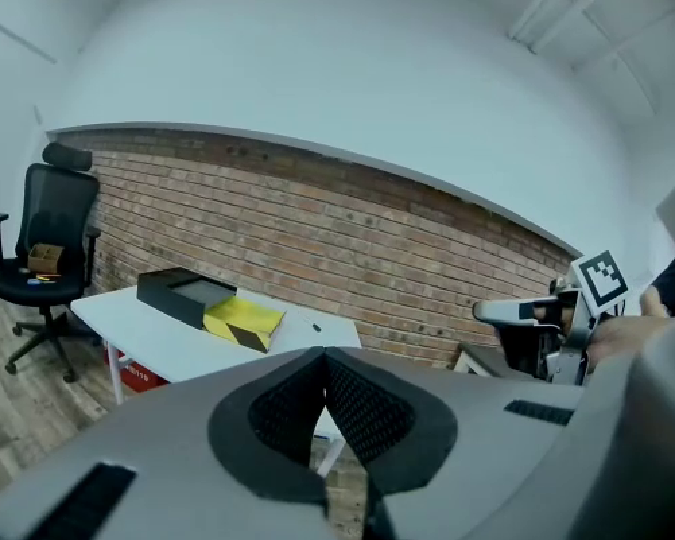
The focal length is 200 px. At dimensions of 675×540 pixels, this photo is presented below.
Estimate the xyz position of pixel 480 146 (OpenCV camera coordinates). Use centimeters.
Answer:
(65.0, -53.2, 71.4)

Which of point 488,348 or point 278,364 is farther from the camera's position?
point 488,348

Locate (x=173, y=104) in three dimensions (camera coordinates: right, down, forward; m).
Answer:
(-0.786, -0.789, 0.607)

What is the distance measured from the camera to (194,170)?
0.795 meters

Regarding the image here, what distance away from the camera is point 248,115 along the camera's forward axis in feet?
2.132

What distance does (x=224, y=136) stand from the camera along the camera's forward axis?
30.70 inches

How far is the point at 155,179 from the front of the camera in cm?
78.3

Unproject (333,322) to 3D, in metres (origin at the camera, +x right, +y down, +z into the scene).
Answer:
(-0.016, 0.222, 0.849)

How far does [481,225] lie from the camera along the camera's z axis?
0.903 metres

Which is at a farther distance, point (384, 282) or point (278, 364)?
point (384, 282)

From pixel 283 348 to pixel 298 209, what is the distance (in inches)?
22.74

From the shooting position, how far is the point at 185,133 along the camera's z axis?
759mm

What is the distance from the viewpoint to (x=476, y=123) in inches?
27.47

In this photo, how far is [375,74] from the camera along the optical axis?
648mm

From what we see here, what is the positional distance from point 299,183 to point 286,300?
0.532 metres

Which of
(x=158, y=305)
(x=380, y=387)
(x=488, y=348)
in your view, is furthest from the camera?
(x=488, y=348)

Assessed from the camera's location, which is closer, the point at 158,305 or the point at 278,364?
the point at 278,364

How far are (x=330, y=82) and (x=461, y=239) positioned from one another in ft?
3.036

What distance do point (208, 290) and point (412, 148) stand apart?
3.008ft

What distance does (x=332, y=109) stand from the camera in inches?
26.27

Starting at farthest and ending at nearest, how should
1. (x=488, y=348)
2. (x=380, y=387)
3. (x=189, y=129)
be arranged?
(x=488, y=348)
(x=189, y=129)
(x=380, y=387)

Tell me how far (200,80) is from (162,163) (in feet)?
1.584

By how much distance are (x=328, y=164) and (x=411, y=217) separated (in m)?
0.446
